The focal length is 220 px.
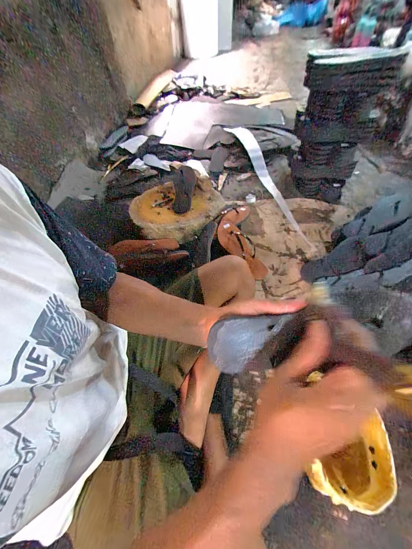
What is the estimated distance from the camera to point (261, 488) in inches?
7.21

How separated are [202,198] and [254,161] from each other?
13.94 inches

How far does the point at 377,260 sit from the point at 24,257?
0.79 meters

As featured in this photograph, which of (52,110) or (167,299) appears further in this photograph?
(52,110)

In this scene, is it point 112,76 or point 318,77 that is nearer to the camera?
point 318,77

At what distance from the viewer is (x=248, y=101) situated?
5.155 ft

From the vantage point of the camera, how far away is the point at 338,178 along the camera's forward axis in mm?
899

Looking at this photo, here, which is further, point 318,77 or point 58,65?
point 58,65

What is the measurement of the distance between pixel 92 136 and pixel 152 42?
1.59 meters

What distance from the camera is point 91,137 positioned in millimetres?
1207

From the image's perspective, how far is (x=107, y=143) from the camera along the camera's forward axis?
1.27m

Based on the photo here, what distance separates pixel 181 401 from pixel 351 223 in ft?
2.56

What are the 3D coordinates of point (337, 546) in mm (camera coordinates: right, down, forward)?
(229, 471, 386)

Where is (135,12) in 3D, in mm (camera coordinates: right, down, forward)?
(-508, -1897, 1610)

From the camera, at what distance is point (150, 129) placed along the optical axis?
1.41m

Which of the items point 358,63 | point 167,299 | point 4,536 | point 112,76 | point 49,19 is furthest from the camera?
point 112,76

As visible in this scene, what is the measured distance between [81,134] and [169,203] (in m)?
0.70

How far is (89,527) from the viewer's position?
1.080 ft

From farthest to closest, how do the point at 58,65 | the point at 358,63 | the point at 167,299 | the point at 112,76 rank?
1. the point at 112,76
2. the point at 58,65
3. the point at 358,63
4. the point at 167,299

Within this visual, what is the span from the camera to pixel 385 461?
1.149 feet

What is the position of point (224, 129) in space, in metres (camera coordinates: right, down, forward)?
(0.108, -0.848, 1.300)

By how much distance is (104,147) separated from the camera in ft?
4.08

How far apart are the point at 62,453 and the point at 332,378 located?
28.1cm
